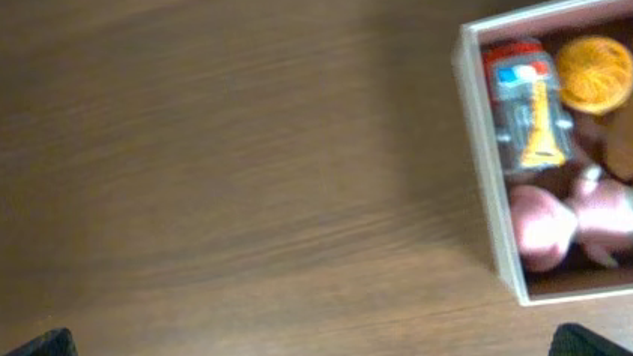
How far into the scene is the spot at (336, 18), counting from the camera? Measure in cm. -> Approximately 44.4 centimetres.
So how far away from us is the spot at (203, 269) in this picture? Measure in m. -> Approximately 0.467 metres.
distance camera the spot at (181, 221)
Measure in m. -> Approximately 0.472 metres.
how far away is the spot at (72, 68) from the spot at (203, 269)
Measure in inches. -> Approximately 9.7 inches.
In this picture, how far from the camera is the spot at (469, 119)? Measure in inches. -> Approximately 16.3 inches.
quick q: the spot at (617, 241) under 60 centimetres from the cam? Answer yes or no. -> Yes.
